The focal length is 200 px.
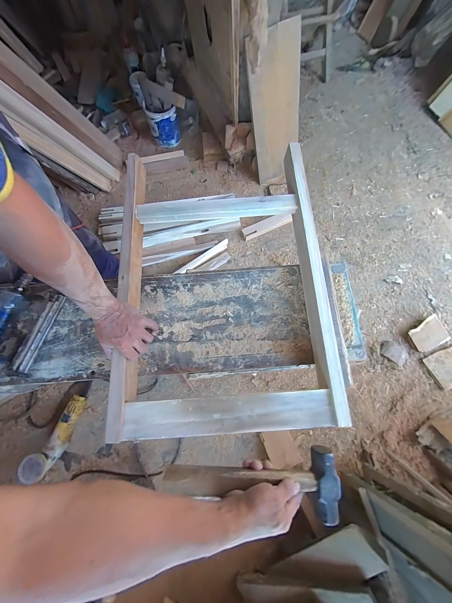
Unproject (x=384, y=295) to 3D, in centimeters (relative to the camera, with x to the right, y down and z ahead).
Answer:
(79.1, -2.7, 100.8)

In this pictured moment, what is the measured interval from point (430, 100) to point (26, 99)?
7.510 ft

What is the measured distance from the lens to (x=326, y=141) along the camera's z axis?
1315mm

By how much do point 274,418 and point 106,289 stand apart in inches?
16.45

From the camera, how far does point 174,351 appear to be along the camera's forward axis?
1.618 ft

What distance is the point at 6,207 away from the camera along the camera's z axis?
0.204 meters

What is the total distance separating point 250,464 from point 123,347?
1.074ft

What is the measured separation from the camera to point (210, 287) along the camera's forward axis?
1.746 feet

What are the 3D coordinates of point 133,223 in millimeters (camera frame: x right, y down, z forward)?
(-235, -198, 514)

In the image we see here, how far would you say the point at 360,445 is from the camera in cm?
83.4

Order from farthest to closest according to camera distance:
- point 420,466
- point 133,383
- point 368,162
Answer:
point 368,162, point 420,466, point 133,383

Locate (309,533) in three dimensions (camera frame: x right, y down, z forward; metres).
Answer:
(0.278, 0.772, 0.671)

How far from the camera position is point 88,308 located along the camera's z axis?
37.2cm

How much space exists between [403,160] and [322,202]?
2.023ft

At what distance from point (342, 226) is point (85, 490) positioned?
1.367 m

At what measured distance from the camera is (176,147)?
136.1 centimetres

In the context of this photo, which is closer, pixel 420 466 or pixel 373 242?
pixel 420 466

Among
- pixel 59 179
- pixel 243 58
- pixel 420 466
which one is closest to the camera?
pixel 420 466

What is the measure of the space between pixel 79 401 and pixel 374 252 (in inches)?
62.61

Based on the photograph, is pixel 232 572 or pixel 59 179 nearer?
pixel 232 572

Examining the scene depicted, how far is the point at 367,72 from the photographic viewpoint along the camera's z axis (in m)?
1.533

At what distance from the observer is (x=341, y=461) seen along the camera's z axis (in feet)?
2.705

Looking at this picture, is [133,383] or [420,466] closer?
[133,383]
